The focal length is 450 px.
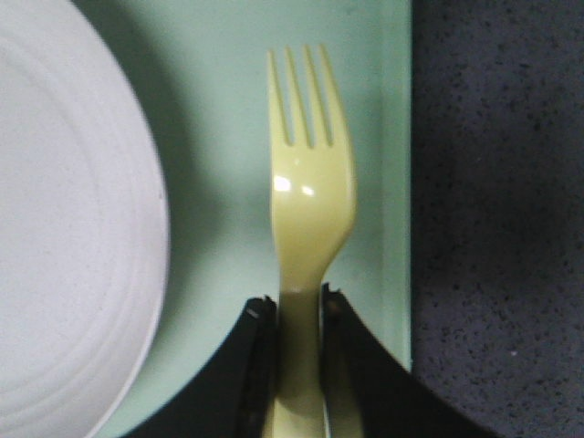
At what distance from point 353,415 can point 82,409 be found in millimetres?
156

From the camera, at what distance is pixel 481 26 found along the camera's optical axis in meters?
0.174

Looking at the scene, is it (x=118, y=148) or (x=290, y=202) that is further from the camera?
(x=118, y=148)

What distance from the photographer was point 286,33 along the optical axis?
17.8cm

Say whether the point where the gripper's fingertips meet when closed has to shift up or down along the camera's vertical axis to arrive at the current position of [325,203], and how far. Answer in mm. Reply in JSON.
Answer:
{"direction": "up", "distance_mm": 33}

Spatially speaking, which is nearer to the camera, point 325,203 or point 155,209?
point 325,203

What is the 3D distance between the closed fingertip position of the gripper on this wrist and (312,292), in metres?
0.012

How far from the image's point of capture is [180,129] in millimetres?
186

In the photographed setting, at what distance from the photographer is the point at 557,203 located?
17.9 cm

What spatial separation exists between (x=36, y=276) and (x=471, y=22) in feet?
0.682

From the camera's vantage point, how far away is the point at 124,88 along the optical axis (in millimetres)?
158

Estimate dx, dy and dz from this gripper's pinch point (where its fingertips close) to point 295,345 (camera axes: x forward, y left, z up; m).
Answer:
(-0.008, 0.002, -0.001)

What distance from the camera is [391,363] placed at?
81 millimetres

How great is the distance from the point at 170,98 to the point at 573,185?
0.540 feet

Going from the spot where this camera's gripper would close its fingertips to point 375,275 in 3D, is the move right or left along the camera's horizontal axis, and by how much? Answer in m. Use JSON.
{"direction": "right", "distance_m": 0.033}

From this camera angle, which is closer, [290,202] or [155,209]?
[290,202]

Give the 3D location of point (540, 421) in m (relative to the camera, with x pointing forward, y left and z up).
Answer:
(0.190, -0.105, -0.089)

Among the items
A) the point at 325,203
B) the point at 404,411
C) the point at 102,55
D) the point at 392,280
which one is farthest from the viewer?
the point at 392,280

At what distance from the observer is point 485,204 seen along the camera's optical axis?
0.182m

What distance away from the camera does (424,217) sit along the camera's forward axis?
18.4 centimetres

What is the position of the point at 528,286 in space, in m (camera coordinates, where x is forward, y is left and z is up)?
(0.184, -0.097, -0.032)

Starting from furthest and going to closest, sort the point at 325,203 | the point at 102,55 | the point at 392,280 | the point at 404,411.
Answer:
the point at 392,280 → the point at 102,55 → the point at 325,203 → the point at 404,411

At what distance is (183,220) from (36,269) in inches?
2.73

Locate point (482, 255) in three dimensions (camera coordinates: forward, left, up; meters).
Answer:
(0.184, -0.079, -0.019)

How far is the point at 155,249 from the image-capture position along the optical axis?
17.0 centimetres

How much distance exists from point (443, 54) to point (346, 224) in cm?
10.0
